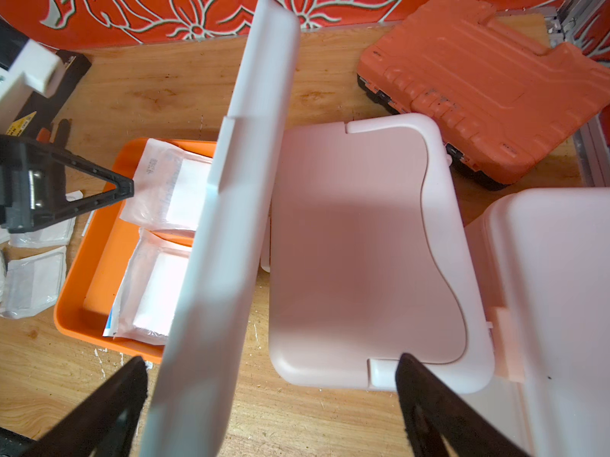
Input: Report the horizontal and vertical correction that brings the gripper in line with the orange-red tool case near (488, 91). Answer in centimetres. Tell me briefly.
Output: Correction is 27.7 cm to the right and 8.3 cm up.
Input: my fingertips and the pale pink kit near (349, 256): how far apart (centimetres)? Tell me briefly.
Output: Distance is 12.5 cm.
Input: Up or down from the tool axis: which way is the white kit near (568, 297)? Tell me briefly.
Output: It's down in the gripper's frame.
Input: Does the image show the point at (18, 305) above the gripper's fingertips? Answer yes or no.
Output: Yes.
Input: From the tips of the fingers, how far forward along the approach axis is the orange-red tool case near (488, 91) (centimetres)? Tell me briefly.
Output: 30.9 cm more.
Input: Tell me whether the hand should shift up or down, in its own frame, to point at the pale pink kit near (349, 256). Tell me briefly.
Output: It's down in the gripper's frame.
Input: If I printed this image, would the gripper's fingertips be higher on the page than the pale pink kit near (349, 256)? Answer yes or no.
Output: No.
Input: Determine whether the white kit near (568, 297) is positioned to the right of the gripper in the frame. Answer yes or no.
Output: yes
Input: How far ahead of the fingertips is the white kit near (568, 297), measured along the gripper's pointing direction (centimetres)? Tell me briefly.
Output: 6.7 cm in the pointing direction.
